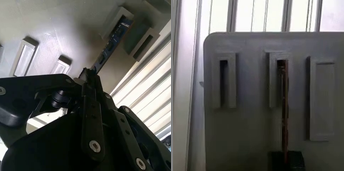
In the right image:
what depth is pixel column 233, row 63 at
18.0 cm, roughly.
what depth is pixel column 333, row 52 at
19.4 cm, roughly.
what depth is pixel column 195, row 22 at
19.8 cm, roughly.
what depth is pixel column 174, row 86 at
20.1 cm, roughly.
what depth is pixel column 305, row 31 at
20.0 cm, roughly.
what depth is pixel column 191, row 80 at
20.1 cm, roughly.
